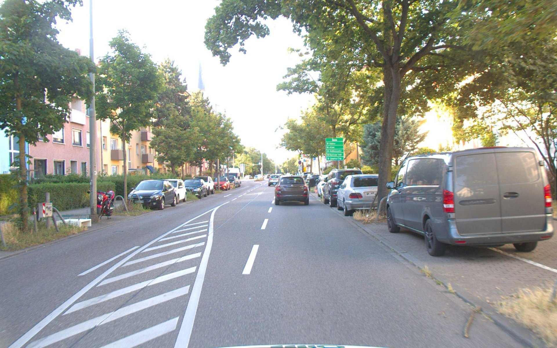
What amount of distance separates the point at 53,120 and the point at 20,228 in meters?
2.91

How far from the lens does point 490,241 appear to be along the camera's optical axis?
7.66 m

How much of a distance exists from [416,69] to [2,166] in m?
26.8

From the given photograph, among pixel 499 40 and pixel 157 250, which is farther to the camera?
pixel 157 250

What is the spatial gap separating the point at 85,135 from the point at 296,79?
25.3m

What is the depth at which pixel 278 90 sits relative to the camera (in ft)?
84.8

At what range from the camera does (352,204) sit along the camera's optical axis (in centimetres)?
1593

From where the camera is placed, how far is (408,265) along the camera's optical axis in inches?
307

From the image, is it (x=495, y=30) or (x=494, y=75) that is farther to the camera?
(x=494, y=75)

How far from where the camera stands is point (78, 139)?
43.0 metres

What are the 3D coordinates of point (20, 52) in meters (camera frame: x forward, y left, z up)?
(10.55, 5.90, 2.55)

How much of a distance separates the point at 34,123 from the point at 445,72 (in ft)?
39.6

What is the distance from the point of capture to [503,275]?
6736mm

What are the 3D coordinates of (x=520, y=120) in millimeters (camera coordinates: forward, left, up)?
(17821, -9019, 1844)

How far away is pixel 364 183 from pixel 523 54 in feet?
21.2

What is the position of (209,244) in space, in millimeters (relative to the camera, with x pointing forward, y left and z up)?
(10394, 1628, -1539)

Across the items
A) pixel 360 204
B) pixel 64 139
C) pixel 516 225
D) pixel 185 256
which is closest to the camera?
pixel 516 225

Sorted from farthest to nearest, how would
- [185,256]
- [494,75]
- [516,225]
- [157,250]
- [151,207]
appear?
1. [151,207]
2. [494,75]
3. [157,250]
4. [185,256]
5. [516,225]

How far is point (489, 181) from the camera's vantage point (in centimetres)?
781

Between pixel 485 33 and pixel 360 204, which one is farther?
pixel 360 204

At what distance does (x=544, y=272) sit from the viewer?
22.5 ft

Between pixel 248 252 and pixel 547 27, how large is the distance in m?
6.24

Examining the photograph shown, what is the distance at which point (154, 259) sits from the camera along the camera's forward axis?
868cm
